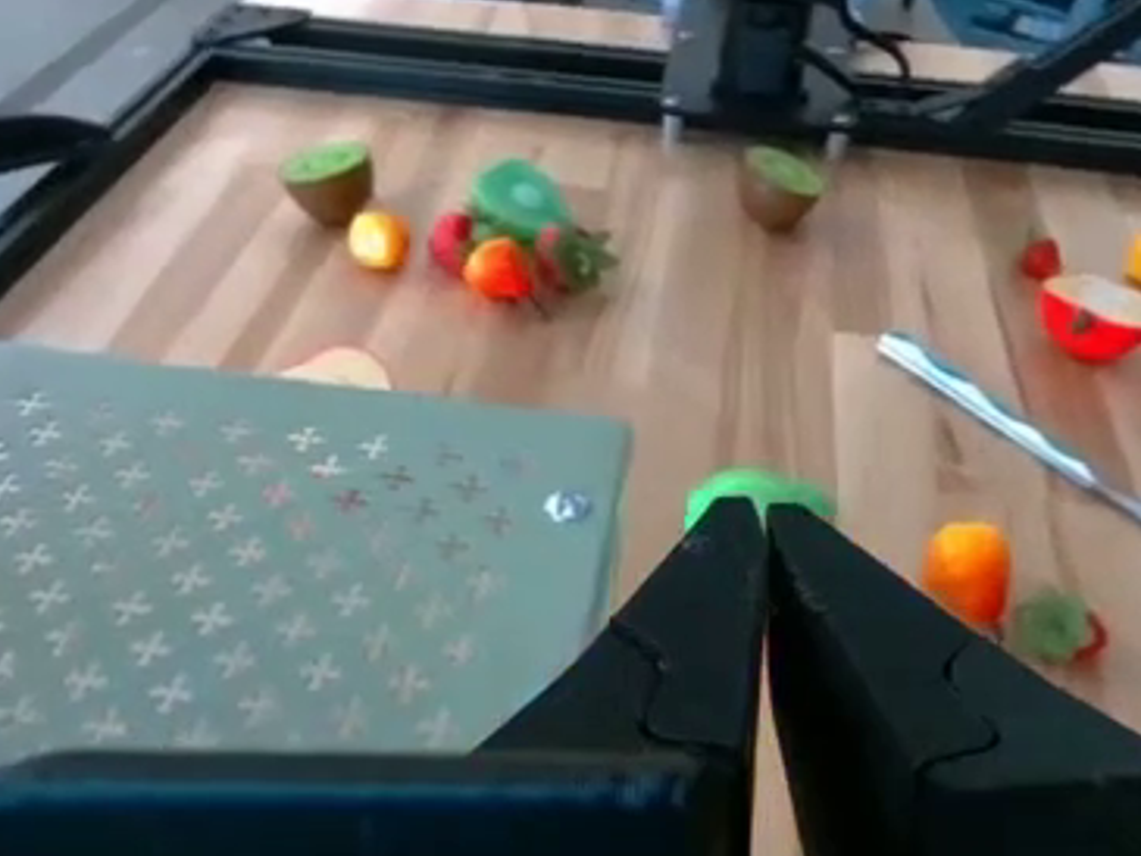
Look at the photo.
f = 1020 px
Q1. If the arm must grab whichever item is horizontally nearer the right edge of the image, which does it take, the silver knife at column 904, row 351 or the kiwi at column 329, row 173?
A1. the silver knife

Q2. To find the silver knife at column 904, row 351 in the image after spotting the kiwi at column 329, row 173, should I look left or right?
A2. right

